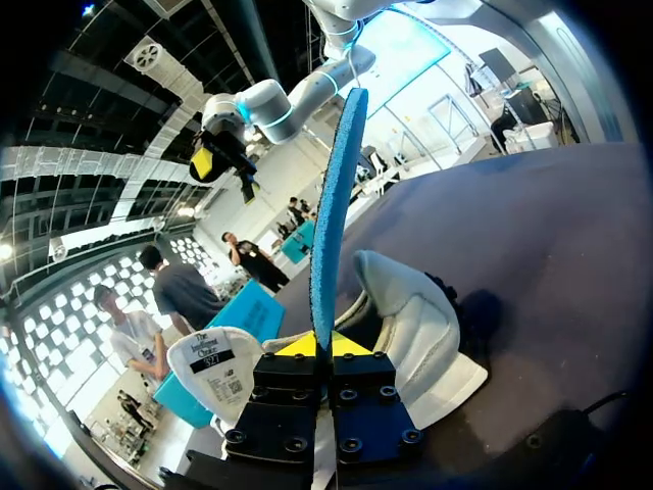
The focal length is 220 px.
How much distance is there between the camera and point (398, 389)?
0.099 m

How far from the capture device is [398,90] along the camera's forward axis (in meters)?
1.320

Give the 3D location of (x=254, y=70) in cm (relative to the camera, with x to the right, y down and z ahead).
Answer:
(-195.6, -495.6, 420.3)

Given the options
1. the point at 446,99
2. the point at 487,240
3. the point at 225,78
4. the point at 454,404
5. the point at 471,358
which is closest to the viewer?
the point at 454,404

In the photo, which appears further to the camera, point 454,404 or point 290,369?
point 454,404

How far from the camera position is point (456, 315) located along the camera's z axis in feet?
0.380

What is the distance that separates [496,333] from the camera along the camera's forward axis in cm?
12.0

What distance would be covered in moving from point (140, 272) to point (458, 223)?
23.680ft

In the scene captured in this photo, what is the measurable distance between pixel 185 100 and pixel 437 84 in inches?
199.76

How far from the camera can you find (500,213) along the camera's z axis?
210mm

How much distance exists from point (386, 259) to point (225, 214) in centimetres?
739.7

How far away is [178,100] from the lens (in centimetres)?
311.8

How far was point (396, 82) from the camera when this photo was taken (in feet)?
4.210

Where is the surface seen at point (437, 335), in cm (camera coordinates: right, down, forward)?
(6.3, 4.8, 10.4)

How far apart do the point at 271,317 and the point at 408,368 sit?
0.501 m

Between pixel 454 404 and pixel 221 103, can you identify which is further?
pixel 221 103

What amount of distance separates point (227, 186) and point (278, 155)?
203.2cm

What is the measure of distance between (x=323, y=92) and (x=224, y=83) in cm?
598.6

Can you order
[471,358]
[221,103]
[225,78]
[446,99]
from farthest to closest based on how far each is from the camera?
[225,78] → [446,99] → [221,103] → [471,358]

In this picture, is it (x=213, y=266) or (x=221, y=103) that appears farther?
(x=213, y=266)

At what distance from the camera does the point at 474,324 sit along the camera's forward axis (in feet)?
0.476

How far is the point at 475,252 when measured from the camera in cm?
20.9

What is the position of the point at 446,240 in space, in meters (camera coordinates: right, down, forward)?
(0.176, -0.014, 0.279)
